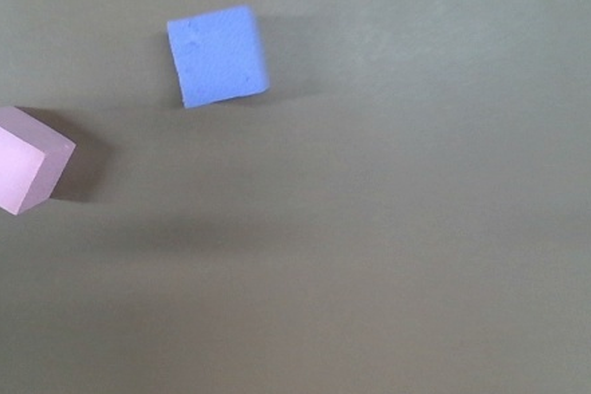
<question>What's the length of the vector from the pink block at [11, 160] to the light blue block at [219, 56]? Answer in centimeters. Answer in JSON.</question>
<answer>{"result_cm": 18.0}</answer>
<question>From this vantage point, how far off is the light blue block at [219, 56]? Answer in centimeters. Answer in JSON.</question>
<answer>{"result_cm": 36.7}</answer>
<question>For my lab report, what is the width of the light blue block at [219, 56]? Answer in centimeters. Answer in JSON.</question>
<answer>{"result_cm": 6.3}</answer>
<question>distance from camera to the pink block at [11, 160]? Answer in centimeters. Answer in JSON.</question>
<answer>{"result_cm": 39.8}</answer>
